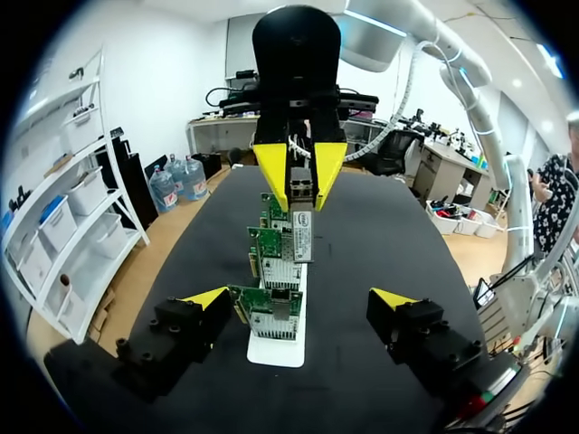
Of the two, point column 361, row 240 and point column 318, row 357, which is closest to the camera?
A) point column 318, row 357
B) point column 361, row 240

A

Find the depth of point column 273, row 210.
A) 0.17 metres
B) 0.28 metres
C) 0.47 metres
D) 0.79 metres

B

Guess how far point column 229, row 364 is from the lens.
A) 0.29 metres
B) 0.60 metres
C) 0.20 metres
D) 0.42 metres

C

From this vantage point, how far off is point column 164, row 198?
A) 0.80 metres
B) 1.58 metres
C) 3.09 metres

B

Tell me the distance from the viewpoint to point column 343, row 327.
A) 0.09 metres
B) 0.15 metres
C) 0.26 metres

C

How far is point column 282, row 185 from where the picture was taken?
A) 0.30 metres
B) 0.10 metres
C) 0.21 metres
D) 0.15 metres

B

